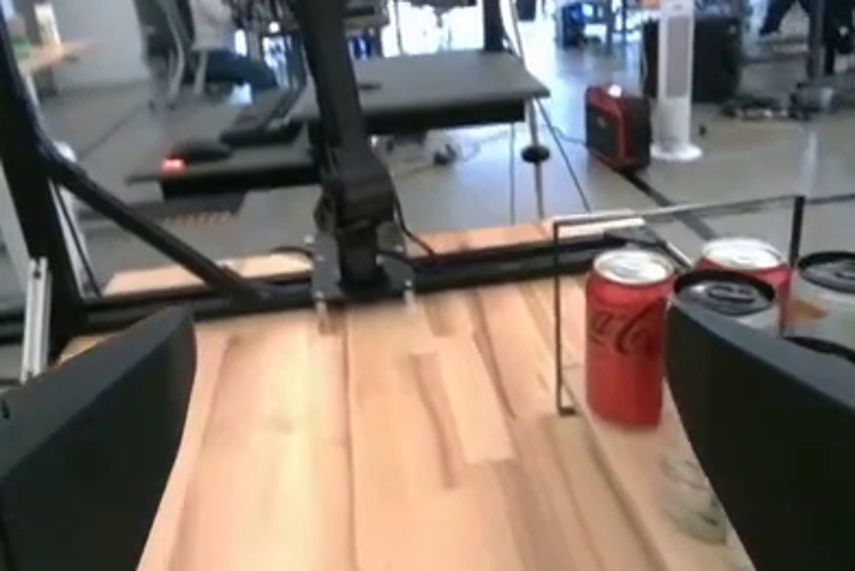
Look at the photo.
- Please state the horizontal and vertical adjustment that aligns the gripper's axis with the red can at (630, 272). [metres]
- 0.171 m right and 0.161 m down
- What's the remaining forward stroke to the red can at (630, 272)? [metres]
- 0.354 m
